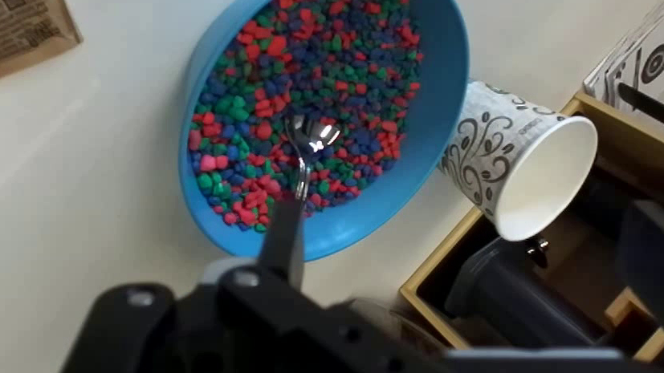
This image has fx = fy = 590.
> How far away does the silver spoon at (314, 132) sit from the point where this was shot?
Around 0.334 meters.
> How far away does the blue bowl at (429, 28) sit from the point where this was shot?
Around 0.327 meters.
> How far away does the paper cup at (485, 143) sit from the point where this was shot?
Around 0.356 meters.
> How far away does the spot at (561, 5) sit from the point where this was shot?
Around 0.462 meters.
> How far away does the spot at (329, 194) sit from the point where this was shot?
Around 0.363 meters.
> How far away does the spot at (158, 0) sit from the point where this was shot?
Around 0.281 meters.
